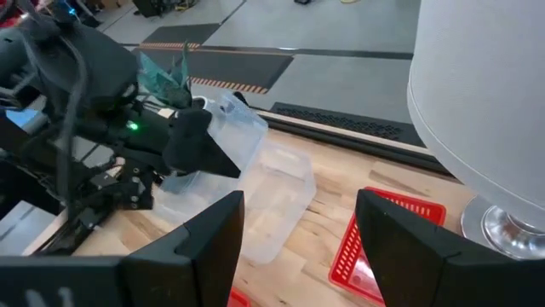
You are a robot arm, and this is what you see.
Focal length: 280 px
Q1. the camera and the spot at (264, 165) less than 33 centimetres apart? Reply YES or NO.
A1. NO.

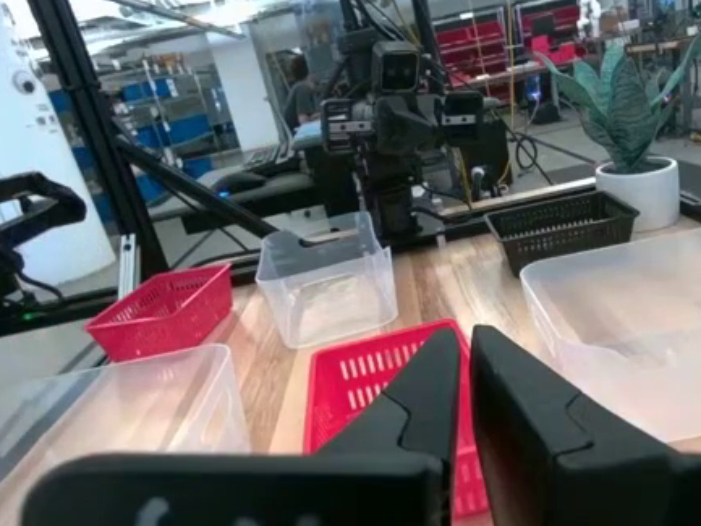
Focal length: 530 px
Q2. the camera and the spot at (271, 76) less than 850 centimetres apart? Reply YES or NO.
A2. YES.

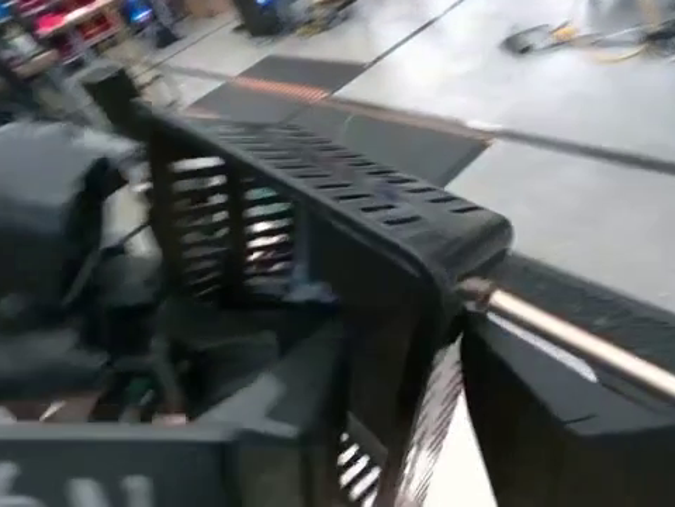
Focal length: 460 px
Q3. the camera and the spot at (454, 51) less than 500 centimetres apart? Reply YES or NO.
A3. YES.

